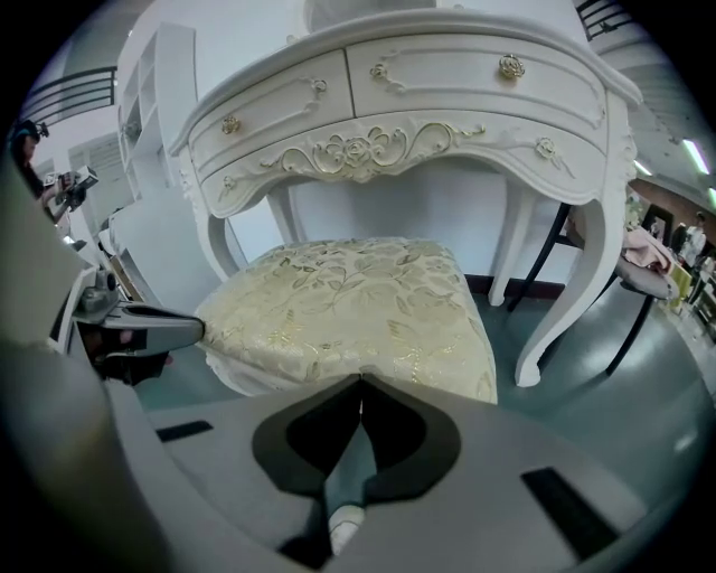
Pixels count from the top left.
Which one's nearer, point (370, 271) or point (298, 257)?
Point (370, 271) is closer.
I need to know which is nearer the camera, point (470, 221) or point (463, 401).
Point (463, 401).
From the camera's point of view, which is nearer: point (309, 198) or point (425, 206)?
It looks like point (425, 206) is nearer.
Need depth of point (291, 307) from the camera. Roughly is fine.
It's about 144 mm away.
